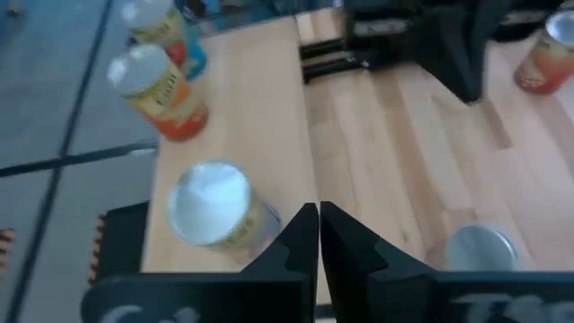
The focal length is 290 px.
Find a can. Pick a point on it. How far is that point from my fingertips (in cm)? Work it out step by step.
Where the fingertips would meet: at (316, 215), depth: about 11.0 cm
Can: at (148, 81), depth: about 28.1 cm
Ahead = object depth - fingertip depth = 28.1 - 11.0 = 17.1 cm
Right of the fingertips: about -14.8 cm
Down from the fingertips: about -10.0 cm
Straight-line distance = sqrt(ahead^2 + right^2 + down^2) = sqrt(17.1^2 + (-14.8)^2 + (-10.0)^2) = 24.7 cm
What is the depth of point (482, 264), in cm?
28.8
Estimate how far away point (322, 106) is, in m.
0.52
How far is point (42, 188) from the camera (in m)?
1.65
